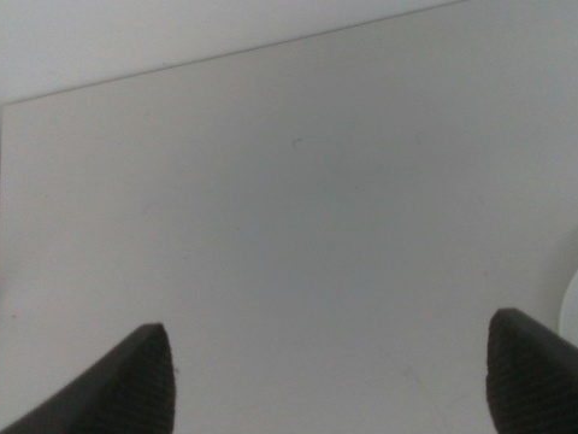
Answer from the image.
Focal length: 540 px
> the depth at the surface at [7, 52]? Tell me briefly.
Looking through the camera, the surface at [7, 52] is about 50.2 cm away.
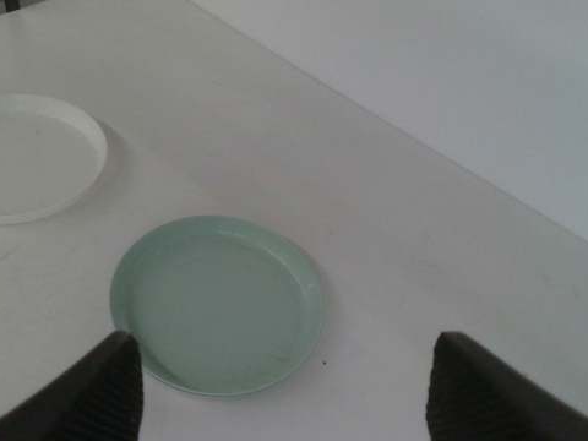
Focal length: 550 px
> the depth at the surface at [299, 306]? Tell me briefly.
Looking through the camera, the surface at [299, 306] is about 51.1 cm away.
